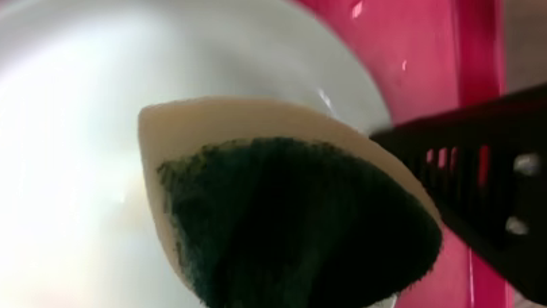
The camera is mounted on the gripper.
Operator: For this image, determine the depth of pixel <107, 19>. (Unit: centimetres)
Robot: 14.1 cm.
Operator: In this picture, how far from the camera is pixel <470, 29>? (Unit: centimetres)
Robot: 21.4 cm.
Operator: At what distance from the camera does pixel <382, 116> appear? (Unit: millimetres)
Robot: 179 mm.
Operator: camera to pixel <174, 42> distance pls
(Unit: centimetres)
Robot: 15.2 cm.
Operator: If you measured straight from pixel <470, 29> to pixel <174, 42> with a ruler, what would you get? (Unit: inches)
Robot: 5.8 in.
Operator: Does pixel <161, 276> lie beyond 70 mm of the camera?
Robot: Yes.
